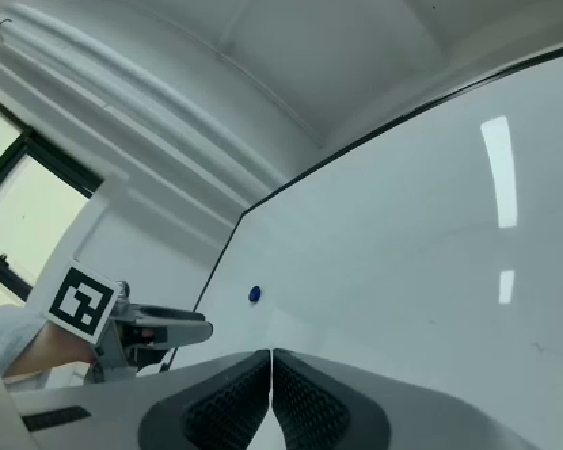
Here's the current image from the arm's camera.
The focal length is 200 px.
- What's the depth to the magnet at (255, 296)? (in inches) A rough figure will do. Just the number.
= 13
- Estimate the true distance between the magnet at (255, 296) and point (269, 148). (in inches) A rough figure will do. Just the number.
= 60
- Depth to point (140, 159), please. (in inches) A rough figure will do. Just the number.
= 43
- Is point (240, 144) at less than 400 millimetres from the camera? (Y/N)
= N
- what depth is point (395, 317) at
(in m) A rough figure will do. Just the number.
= 0.15
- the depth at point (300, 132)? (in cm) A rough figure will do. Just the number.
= 191
